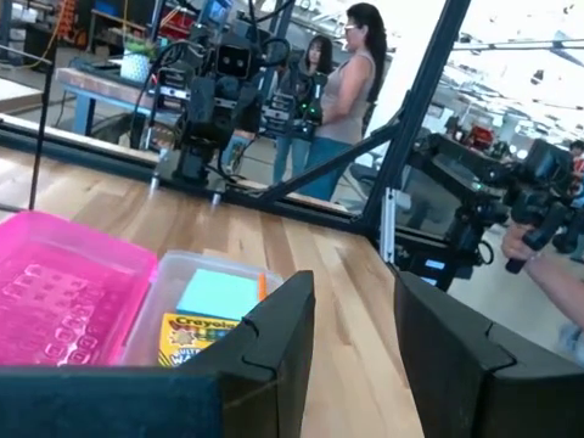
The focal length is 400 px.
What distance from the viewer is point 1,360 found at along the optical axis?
0.28m

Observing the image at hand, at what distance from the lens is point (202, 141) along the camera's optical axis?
2.304 ft

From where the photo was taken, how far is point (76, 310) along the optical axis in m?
0.35

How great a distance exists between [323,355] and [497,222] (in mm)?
554

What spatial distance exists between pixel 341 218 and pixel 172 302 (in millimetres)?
462

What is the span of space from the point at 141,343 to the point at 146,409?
0.30m

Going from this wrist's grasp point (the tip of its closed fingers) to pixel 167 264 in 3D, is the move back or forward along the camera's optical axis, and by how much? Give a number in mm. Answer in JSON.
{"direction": "forward", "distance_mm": 305}

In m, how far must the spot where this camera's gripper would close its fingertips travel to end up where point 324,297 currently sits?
0.41

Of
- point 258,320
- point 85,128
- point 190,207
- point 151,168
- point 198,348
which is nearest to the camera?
point 258,320

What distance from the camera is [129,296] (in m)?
0.39

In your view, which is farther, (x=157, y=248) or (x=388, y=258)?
(x=388, y=258)

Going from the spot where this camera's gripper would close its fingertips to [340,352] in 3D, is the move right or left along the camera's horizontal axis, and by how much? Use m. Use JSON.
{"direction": "right", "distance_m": 0.032}

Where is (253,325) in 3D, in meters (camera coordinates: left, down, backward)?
(0.007, 0.020, -0.073)

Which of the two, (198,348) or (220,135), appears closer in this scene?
(198,348)

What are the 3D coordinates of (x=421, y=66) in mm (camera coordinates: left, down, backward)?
(-234, -275, -692)

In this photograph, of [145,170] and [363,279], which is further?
[145,170]

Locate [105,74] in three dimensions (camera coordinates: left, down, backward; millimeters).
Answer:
(794, -617, -1752)

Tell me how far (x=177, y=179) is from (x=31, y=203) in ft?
0.83

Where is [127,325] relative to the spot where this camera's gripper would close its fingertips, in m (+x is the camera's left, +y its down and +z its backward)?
(0.161, 0.072, -0.242)

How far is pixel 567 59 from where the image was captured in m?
3.20

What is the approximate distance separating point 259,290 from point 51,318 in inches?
7.20

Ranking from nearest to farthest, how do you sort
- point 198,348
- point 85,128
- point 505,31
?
point 198,348, point 85,128, point 505,31

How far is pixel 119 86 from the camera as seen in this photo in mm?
1683

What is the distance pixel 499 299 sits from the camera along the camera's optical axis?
2917 mm

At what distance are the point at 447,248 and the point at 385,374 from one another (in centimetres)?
48.7

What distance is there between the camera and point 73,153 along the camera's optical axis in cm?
68.2

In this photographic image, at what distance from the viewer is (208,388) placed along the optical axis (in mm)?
35
